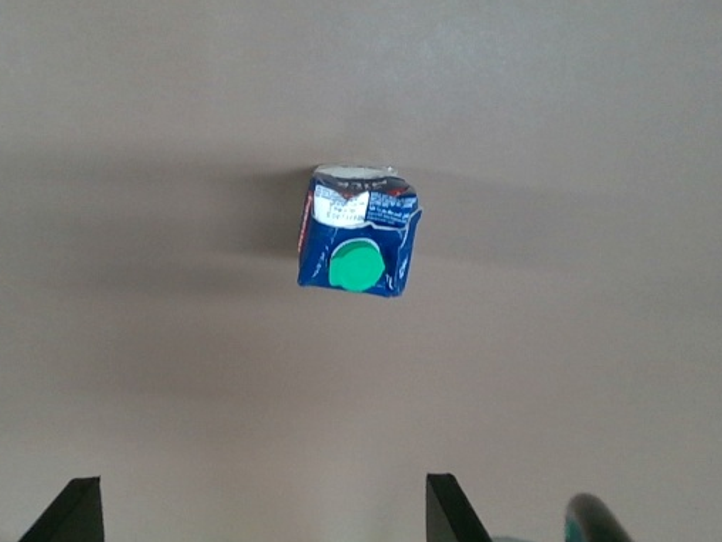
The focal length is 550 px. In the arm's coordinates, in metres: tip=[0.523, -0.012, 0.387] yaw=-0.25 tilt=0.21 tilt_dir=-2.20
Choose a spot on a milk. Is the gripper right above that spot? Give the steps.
Milk: pixel (357, 234)
Spot straight below the gripper: (304, 280)
Error right in the image ~ 0.033 m
Error up in the image ~ 0.032 m
Image right, in the arm's axes = (cos(yaw), sin(yaw)) = (cos(-0.25), sin(-0.25)) = (0.969, -0.247)
Image up, in the arm's axes = (-sin(yaw), cos(yaw)) = (0.247, 0.969)
Move = error right * image right + error up * image up = 0.033 * (0.969, -0.247) + 0.032 * (0.247, 0.969) = (0.040, 0.023) m
New position = tip + move = (0.523, -0.012) + (0.040, 0.023) = (0.563, 0.011) m
Length of the move = sqrt(0.040**2 + 0.023**2) = 0.046 m
Lined up (within 0.02 m)? 0.046 >= 0.02, so no
